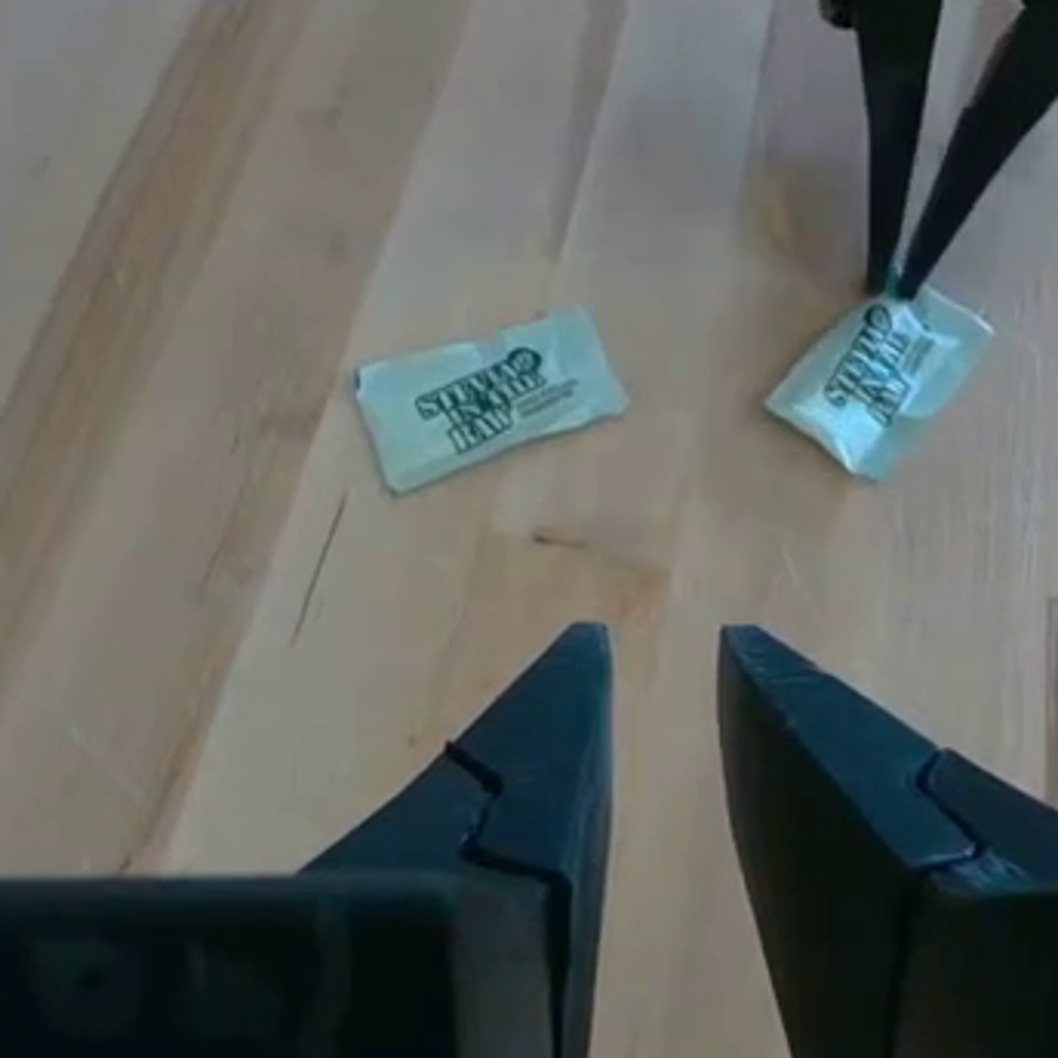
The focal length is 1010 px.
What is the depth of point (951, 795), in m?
0.07
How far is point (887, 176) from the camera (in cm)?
25.1
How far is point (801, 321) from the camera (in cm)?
26.1
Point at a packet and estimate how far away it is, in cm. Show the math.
Position in the image: (462, 401)
Opposite edges: (371, 433), (602, 349)
Size in the image = sqrt((602 - 371)^2 + (433 - 349)^2) = 246 px
True size ≈ 6.1 cm
Depth = focal length * true size / size in the image = 1010 * 6.1 / 246 = 25.0 cm
